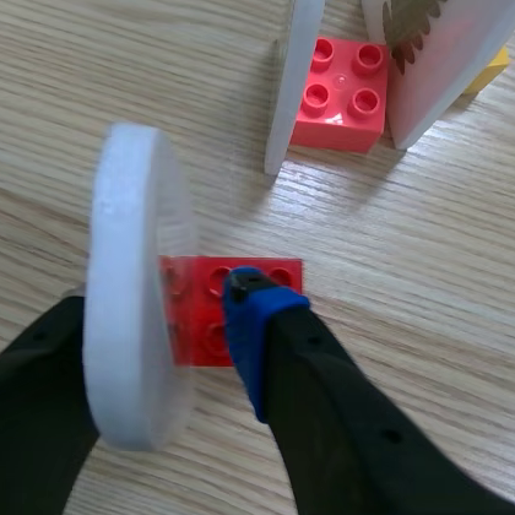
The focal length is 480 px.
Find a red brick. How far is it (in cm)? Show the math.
Pixel: (342, 93)
Opposite edges: (334, 150), (348, 41)
Span in pixels = sqrt((348 - 334)^2 + (150 - 41)^2) = 110 px
Real span: about 3.7 cm
Distance from the camera = focal length * real span / span in pixels = 480 * 3.7 / 110 = 16.1 cm
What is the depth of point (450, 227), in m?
0.176
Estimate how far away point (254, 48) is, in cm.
18.4
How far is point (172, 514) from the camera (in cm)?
16.1
